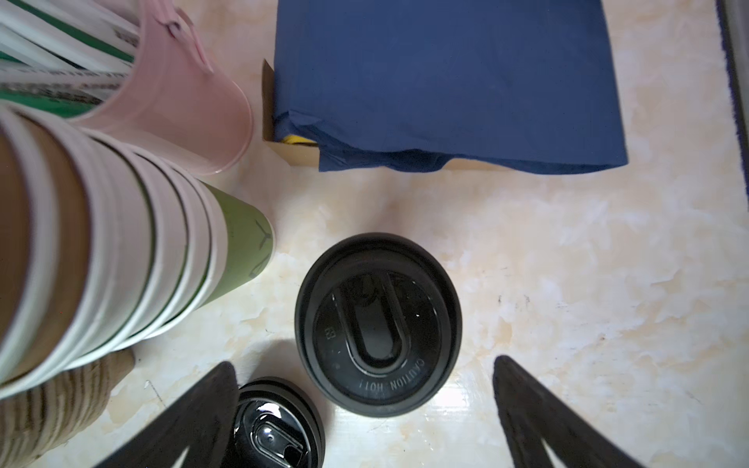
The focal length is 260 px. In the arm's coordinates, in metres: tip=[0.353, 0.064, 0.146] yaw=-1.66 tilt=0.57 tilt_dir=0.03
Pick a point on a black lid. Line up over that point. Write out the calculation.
Black lid: pixel (378, 307)
Spot straight below the gripper: (371, 344)
Gap right in the image: about 0.004 m
Gap up in the image: about 0.016 m
Image right, in the arm's axes = (cos(yaw), sin(yaw)) = (cos(-1.66), sin(-1.66)) = (-0.089, -0.996)
Image up, in the arm's axes = (-sin(yaw), cos(yaw)) = (0.996, -0.089)
Move = gap right * image right + gap up * image up = 0.004 * (-0.089, -0.996) + 0.016 * (0.996, -0.089) = (0.016, -0.005) m
Target = tip + move = (0.353, 0.064) + (0.016, -0.005) = (0.369, 0.059) m
Distance to move = sqrt(0.016^2 + (-0.005)^2) = 0.017 m
Lined up to begin with (within 0.02 m)? 0.017 < 0.02, so yes
